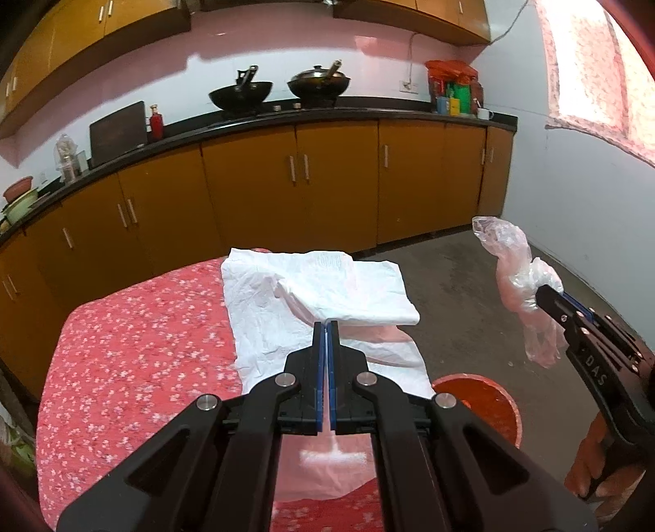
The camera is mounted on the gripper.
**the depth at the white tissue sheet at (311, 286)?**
141 mm

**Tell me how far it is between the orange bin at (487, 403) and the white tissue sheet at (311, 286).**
577 mm

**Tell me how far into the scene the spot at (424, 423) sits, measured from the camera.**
61 mm

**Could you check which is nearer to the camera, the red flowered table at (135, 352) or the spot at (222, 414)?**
the spot at (222, 414)

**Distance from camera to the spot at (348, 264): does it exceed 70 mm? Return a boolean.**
true

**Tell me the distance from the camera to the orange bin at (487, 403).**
438 mm

